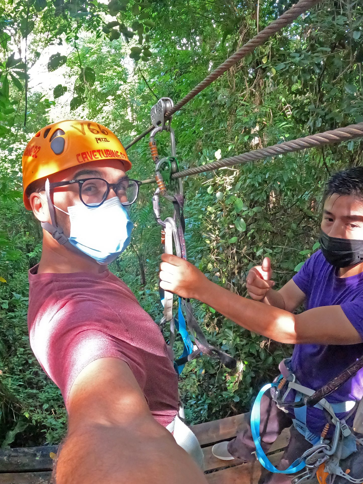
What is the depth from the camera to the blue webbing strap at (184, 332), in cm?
136.5
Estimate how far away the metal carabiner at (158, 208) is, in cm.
129.0
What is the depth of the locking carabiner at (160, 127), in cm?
139.1
